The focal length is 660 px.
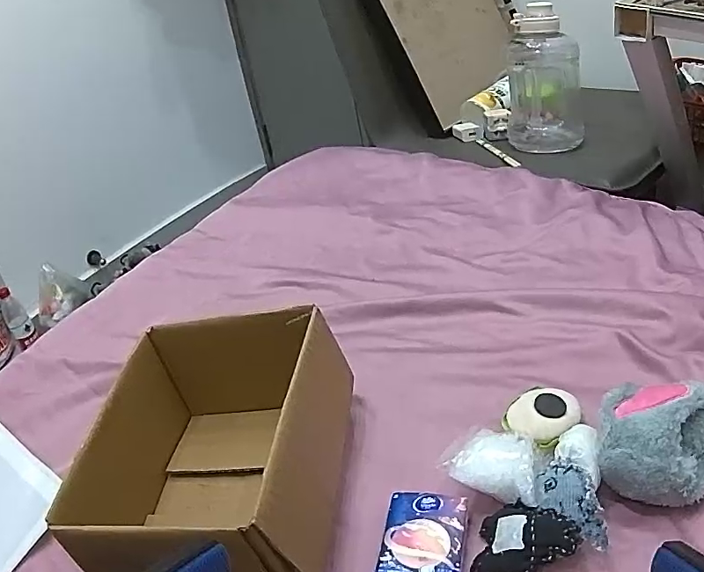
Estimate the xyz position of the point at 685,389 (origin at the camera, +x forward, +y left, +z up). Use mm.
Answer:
(373, -210, -61)

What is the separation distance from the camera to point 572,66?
0.859 metres

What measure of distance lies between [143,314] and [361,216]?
10.90 inches

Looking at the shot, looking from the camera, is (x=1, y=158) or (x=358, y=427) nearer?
(x=358, y=427)

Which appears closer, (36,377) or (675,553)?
(675,553)

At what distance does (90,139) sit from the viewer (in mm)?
1603

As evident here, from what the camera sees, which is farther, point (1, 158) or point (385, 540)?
point (1, 158)

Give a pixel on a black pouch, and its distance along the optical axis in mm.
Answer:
[524, 531], 357 mm

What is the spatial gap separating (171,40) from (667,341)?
5.224 feet

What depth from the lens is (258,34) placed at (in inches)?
69.61

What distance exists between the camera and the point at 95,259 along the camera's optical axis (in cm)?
167.5

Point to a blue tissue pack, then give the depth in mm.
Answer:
(422, 546), 367 mm

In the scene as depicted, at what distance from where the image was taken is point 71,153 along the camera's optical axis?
1.574 metres

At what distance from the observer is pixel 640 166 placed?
83.0 cm

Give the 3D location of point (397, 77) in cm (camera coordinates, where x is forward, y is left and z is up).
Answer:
(103.8, -6.6, 34.2)

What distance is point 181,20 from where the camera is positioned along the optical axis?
1.688m

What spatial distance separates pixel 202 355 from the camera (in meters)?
0.507

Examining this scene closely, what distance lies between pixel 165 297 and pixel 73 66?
1.084 m

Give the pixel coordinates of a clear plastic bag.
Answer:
[495, 462]

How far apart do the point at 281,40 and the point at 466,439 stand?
151.6 centimetres
